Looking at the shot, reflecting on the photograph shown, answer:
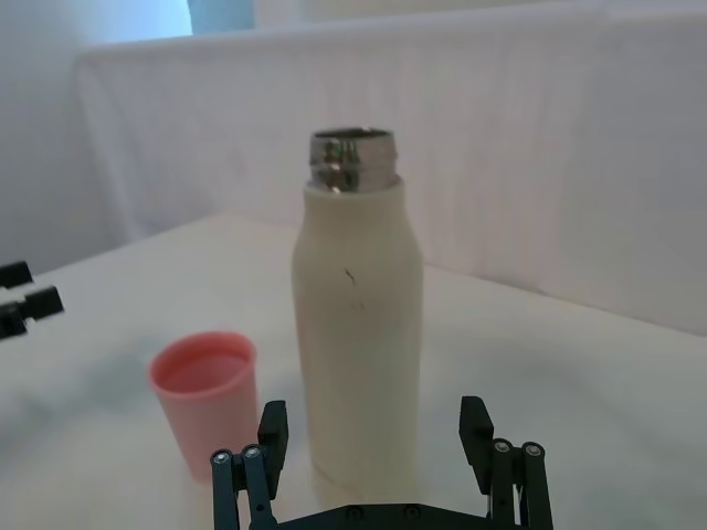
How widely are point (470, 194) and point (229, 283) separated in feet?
1.06

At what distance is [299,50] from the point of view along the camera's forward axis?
56.5 cm

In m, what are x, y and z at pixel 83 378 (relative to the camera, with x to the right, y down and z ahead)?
(-0.254, 0.099, 0.401)

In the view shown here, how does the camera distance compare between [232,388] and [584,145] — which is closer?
[232,388]

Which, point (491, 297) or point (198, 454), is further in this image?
point (491, 297)

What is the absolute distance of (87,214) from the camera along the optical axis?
3.222ft

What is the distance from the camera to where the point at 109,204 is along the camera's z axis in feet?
3.28

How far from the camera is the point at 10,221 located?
868mm

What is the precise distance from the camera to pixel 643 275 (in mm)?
431

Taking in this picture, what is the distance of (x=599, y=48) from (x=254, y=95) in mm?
453

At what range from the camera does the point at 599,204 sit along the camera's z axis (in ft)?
1.41

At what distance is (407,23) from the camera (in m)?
0.48

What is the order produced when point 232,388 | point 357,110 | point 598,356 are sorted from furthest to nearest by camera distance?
point 357,110, point 598,356, point 232,388

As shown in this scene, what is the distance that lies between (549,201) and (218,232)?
20.51 inches

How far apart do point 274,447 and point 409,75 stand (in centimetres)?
45.5

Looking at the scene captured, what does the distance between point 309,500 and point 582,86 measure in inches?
16.39

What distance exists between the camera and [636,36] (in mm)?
362

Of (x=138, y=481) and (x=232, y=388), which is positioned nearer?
(x=232, y=388)

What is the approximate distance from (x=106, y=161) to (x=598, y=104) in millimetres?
960

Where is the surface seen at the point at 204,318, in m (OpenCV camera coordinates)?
(-0.171, 0.052, 0.489)

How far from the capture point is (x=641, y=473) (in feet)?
0.94

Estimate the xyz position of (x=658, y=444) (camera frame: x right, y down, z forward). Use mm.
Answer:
(216, 123, 308)

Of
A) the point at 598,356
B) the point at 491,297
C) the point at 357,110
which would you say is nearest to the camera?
the point at 598,356
